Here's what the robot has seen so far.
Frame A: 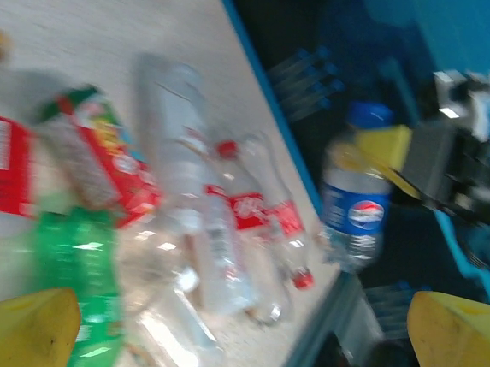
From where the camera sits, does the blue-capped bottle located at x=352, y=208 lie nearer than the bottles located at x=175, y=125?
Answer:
yes
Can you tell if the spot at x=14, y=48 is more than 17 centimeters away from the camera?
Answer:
yes
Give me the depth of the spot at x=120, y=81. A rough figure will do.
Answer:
39 centimeters
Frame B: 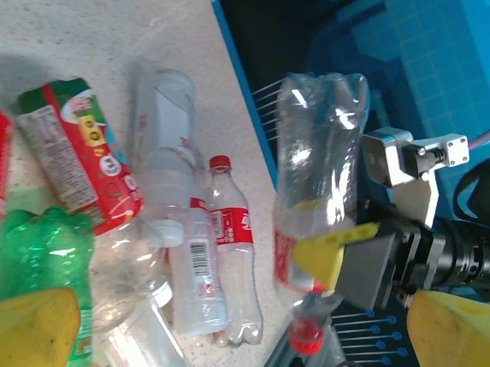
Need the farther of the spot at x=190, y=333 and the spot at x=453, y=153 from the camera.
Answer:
the spot at x=190, y=333
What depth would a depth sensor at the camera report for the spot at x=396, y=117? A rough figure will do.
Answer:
64 centimeters
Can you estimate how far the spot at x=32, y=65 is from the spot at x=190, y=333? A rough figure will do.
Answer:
29 centimeters
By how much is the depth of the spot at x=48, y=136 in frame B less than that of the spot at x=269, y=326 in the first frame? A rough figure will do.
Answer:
21 centimeters
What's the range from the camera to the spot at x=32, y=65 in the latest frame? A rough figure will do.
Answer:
30 centimeters
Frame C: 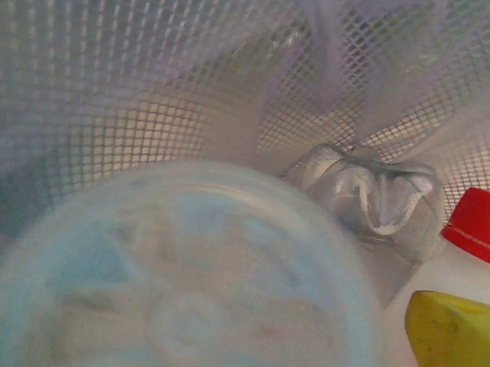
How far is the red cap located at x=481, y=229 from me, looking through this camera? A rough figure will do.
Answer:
9 centimeters
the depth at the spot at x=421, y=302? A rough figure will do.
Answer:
9 centimeters
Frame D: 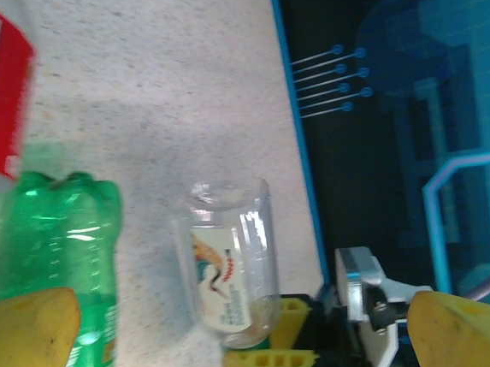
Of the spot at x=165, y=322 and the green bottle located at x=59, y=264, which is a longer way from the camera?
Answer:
the spot at x=165, y=322
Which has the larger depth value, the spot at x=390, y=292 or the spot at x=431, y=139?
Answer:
the spot at x=431, y=139
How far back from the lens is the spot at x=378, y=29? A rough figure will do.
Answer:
60 centimeters
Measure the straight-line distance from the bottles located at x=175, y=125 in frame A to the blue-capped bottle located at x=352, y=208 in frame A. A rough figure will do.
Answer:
20 centimeters
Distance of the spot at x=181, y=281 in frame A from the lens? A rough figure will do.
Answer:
31 centimeters
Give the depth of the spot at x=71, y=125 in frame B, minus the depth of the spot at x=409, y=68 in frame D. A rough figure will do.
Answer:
-34 centimeters
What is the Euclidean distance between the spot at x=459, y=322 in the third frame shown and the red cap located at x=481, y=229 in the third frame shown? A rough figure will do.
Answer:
3 centimeters
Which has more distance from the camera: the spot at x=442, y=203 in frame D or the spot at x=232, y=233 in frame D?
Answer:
the spot at x=442, y=203 in frame D
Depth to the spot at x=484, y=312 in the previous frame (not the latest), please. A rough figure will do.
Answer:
8 centimeters
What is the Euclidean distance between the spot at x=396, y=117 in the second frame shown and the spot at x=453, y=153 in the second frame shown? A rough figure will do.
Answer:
44 centimeters
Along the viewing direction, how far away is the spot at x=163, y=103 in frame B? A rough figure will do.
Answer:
35 centimeters
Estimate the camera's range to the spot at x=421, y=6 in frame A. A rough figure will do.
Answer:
58 centimeters
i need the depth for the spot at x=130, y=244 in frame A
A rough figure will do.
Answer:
33 centimeters
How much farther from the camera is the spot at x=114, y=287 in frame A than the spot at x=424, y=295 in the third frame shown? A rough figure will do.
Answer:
16 centimeters
